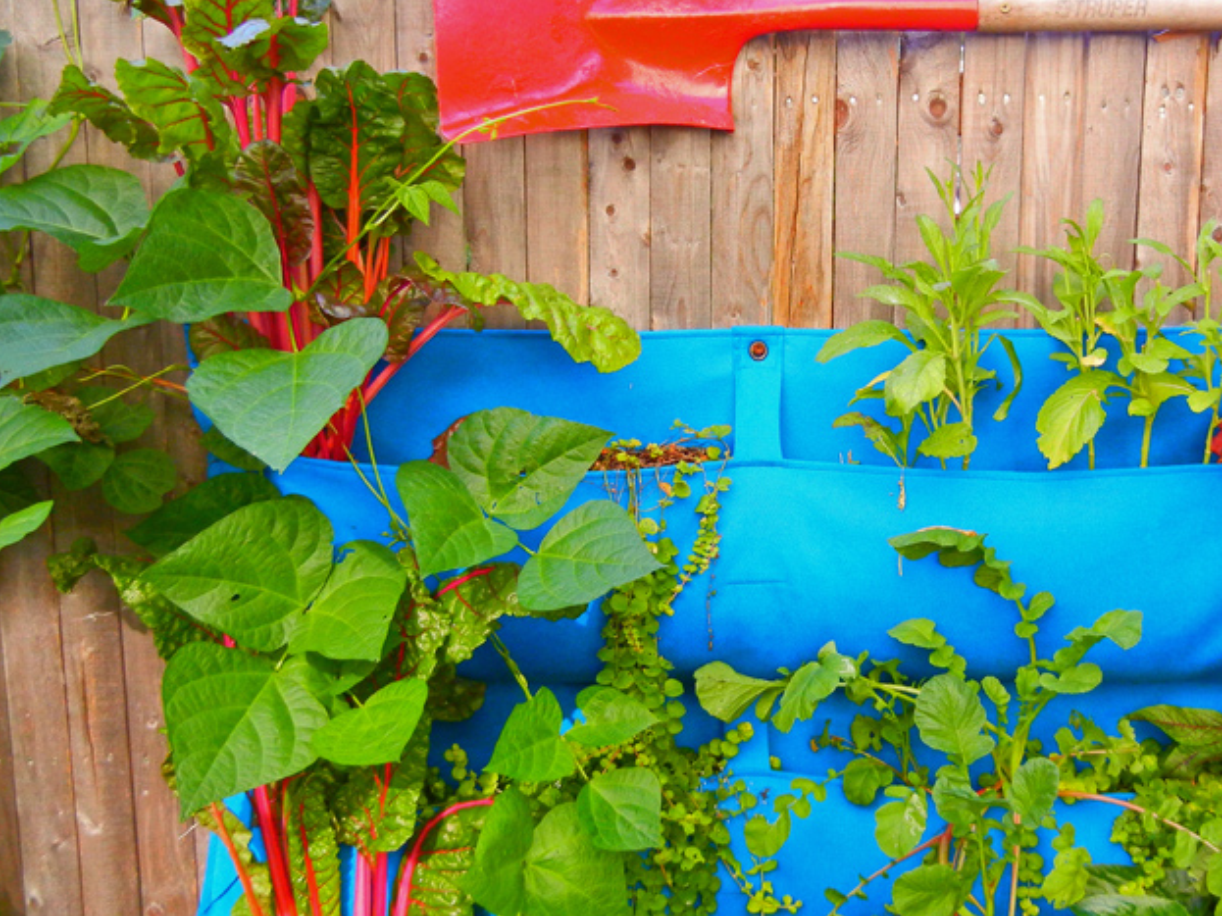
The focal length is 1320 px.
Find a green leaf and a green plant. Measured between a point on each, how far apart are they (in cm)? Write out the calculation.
Green leaf: pixel (287, 389), depth ≈ 105.5 cm
Green plant: pixel (936, 336), depth ≈ 125.6 cm
Gap in the image plane ≈ 54.7 cm
Depth gap = 125.6 - 105.5 = 20.1 cm
Straight-line distance = √(gap in the image plane² + depth gap²) = √(54.7² + 20.1²) = 58.3 cm
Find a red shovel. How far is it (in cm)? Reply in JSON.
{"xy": [689, 20], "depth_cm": 134.8}
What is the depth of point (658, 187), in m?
1.395
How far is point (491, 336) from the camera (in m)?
1.348
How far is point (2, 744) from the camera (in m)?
1.429
